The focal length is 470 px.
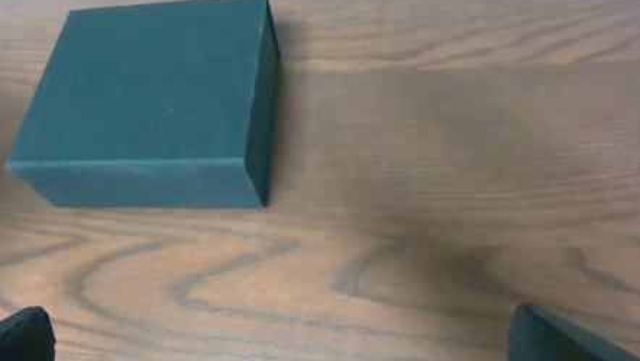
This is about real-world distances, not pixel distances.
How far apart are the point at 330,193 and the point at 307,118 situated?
3.31 inches

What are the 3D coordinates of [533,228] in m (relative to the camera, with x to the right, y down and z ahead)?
(0.168, 0.038, 0.390)

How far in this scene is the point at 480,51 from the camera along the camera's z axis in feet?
1.557

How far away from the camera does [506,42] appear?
47.7 centimetres

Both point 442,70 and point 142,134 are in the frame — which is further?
point 442,70

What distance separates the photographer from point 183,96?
1.216ft

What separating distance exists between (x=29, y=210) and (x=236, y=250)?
216 mm

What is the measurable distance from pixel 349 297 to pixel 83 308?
22.6cm

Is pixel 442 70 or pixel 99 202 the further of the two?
pixel 442 70

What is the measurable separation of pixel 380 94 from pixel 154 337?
0.298 meters

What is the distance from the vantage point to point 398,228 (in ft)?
1.306

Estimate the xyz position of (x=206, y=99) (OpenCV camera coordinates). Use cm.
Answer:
(-9.1, -6.5, 36.7)

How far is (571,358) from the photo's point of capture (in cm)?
7.9

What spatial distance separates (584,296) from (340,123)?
238 mm

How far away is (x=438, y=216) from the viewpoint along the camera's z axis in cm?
40.0

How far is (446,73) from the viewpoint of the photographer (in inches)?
18.35

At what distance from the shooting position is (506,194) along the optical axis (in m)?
0.405

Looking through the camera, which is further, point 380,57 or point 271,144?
point 380,57

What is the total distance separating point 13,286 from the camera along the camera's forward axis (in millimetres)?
398

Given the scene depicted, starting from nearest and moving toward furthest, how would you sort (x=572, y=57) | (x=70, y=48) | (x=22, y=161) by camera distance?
(x=22, y=161) → (x=70, y=48) → (x=572, y=57)

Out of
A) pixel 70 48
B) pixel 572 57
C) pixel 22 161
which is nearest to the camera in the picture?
pixel 22 161

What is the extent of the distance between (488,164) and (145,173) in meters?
0.286

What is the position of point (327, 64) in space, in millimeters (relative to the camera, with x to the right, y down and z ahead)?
(7, -119, 484)
